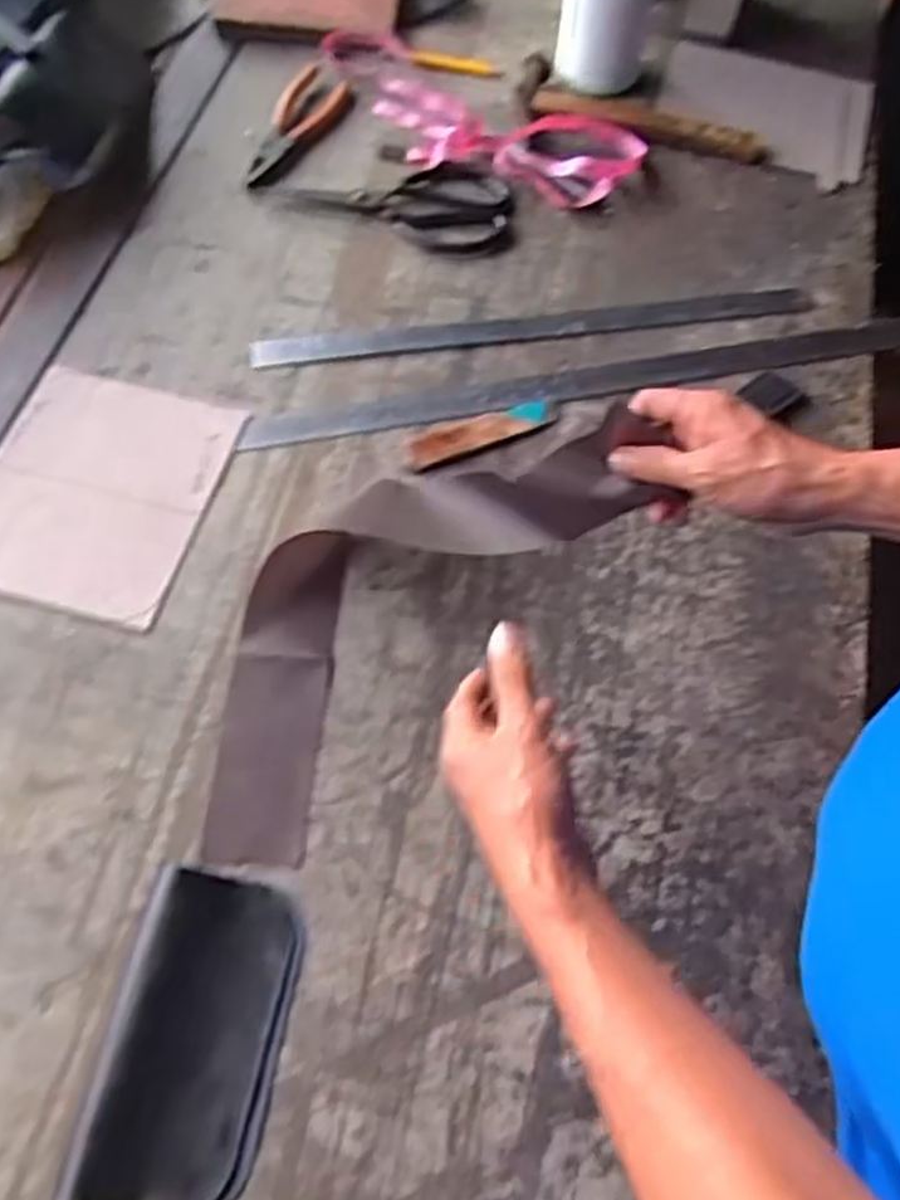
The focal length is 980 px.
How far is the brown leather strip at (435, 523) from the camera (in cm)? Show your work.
Edges: (636, 416), (201, 860)
True size ≈ 41.7 cm
Apparent size = √((636 − 201)² + (860 − 416)²) = 622 px
Distance from the camera = focal length × true size / apparent size = 980 × 41.7 / 622 = 65.7 cm
